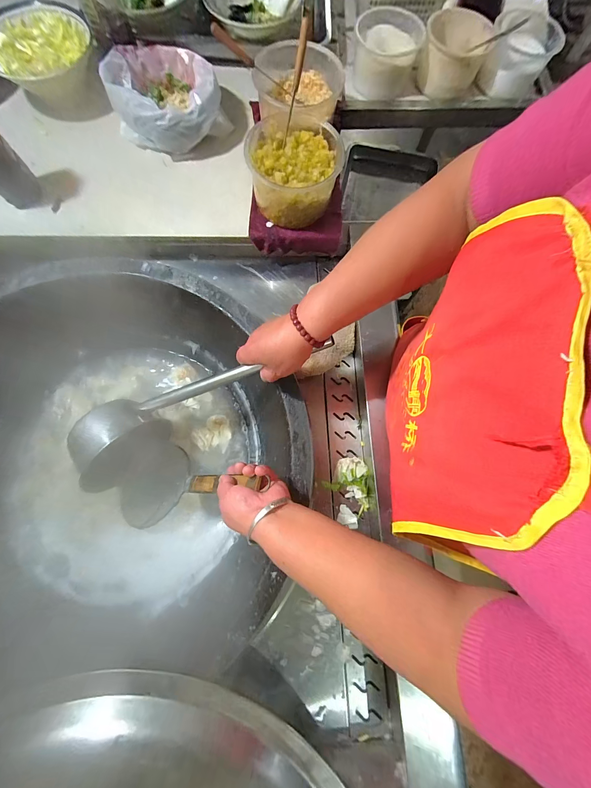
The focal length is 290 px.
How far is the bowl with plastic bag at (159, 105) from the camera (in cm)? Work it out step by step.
Opposite edges: (106, 95), (221, 96)
Physical span ≈ 20.5 cm
Apparent span = sqrt((221 - 106)^2 + (96 - 95)^2) = 115 px
Distance = focal length * physical span / apparent span = 290 * 20.5 / 115 = 51.7 cm
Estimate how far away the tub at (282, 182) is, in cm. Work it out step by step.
Opposite edges: (295, 114), (295, 230)
Physical span ≈ 19.6 cm
Apparent span = 230 - 114 = 116 px
Distance = focal length * physical span / apparent span = 290 * 19.6 / 116 = 49.0 cm
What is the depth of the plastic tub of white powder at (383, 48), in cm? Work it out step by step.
Opposite edges: (387, 6), (387, 101)
Physical span ≈ 19.1 cm
Apparent span = 101 - 6 = 95 px
Distance = focal length * physical span / apparent span = 290 * 19.1 / 95 = 58.3 cm
